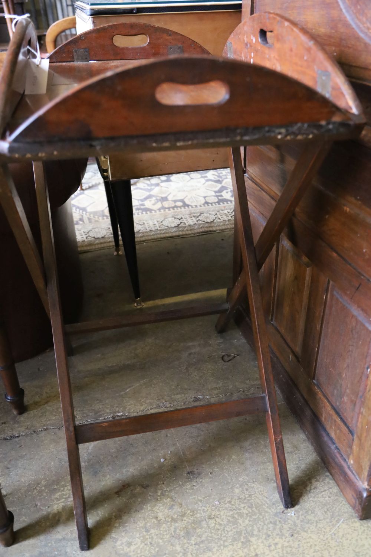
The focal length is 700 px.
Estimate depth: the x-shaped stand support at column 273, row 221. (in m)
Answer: Approx. 1.354 m.
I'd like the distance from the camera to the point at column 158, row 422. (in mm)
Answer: Approx. 1383 mm.
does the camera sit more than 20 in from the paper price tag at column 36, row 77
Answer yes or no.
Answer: Yes.
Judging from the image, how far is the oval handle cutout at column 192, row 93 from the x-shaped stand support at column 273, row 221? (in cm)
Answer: Approx. 42.4 cm.
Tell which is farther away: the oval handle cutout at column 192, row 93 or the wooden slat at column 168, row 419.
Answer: The wooden slat.
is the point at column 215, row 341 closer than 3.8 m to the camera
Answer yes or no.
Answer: Yes.
